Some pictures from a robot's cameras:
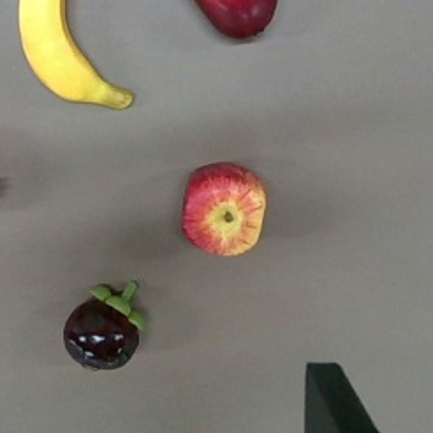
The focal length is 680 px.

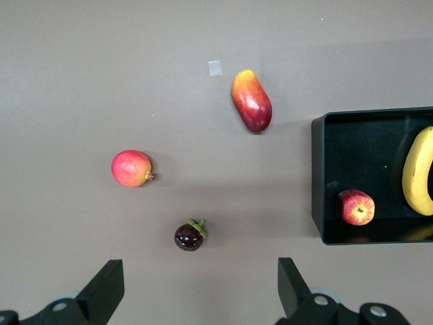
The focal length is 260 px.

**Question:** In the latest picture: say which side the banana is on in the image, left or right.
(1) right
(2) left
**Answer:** 1

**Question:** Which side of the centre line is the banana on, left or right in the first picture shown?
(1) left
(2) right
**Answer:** 1

